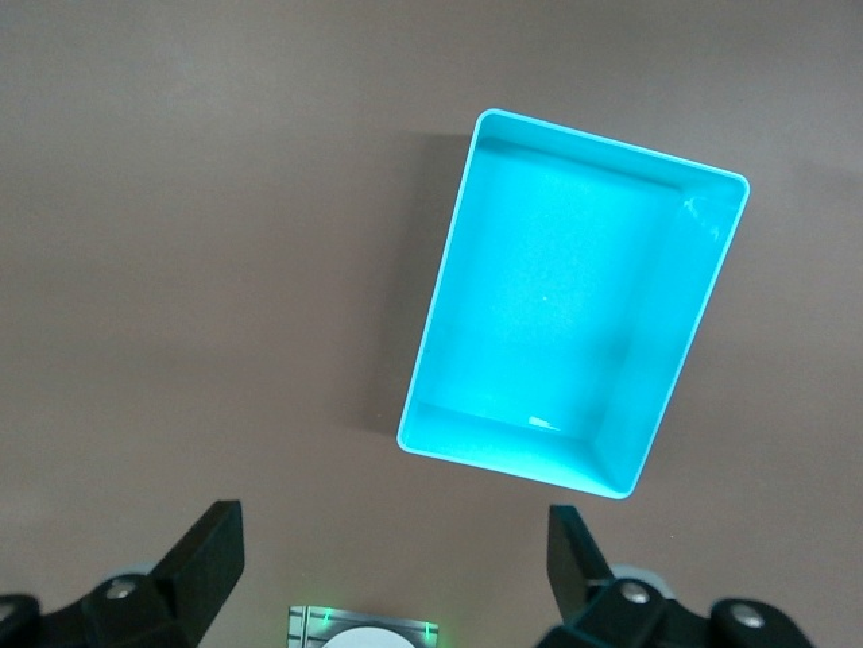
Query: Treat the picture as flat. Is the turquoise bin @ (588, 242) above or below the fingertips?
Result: Above
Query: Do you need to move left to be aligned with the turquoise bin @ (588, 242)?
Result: No
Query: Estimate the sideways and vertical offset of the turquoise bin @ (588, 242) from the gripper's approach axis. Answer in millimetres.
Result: 176 mm right; 102 mm up
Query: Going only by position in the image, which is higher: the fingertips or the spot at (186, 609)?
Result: The fingertips
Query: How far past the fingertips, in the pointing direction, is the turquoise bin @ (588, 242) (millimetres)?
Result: About 397 mm
